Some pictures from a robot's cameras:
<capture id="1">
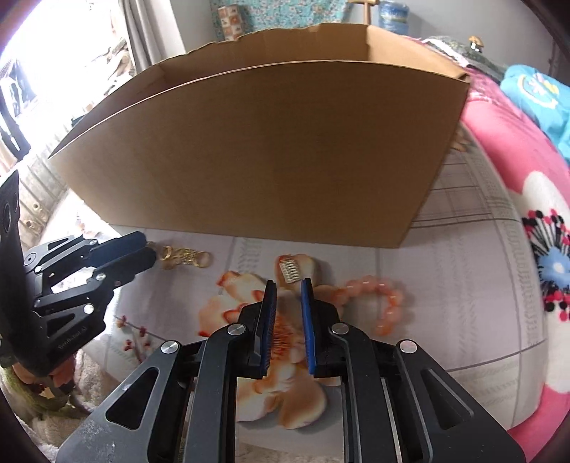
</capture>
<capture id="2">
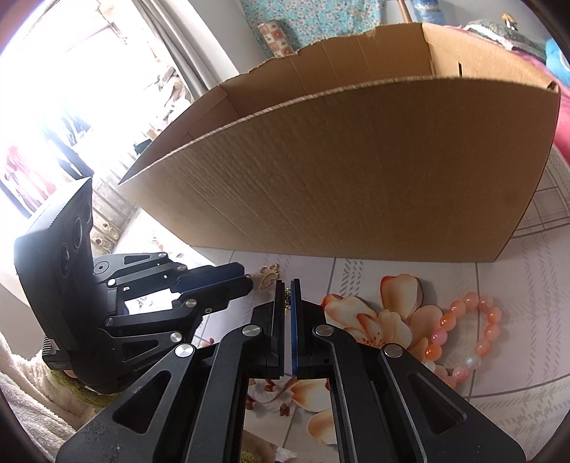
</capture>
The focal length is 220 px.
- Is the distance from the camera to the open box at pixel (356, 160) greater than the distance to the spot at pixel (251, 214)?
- No.
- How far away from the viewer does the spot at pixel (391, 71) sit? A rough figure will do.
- About 7in.
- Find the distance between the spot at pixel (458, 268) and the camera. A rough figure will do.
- About 5in.
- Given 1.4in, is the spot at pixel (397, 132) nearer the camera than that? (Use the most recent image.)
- No.
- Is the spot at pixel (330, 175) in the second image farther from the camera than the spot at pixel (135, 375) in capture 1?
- Yes.
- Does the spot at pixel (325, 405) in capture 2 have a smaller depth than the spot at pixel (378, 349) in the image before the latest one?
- No.
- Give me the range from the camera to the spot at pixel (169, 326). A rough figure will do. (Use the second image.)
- About 5in.
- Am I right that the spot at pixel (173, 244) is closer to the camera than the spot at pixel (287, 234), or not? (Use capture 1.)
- No.
